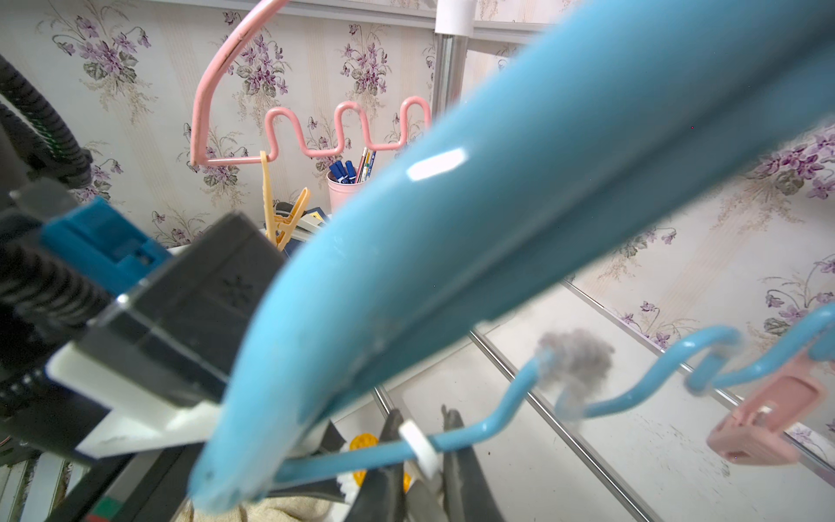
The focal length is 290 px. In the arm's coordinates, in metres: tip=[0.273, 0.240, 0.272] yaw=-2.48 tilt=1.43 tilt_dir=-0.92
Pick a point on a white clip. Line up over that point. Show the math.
White clip: at (418, 445)
Where the gripper would land: below the image
Offset right in the image: about -0.003 m
Offset up in the image: about -0.012 m, after correcting for the viewing angle (in raw pixels, the point is above the landing spot)
Image right, in the arm's axes = (cos(yaw), sin(yaw)) = (cos(-2.48), sin(-2.48)) = (-0.789, -0.614)
Image up, in the arm's axes = (-sin(yaw), cos(yaw)) = (0.614, -0.789)
Move = offset right * image right + offset up * image up = -0.003 * (-0.789, -0.614) + (-0.012) * (0.614, -0.789) = (-0.005, 0.011) m
Goal = tip + move = (0.273, 0.240) + (-0.005, 0.011) = (0.268, 0.251) m
Distance to move = sqrt((-0.005)^2 + 0.011^2) = 0.012 m
Lined up to begin with (within 0.02 m)? 0.012 < 0.02, so yes
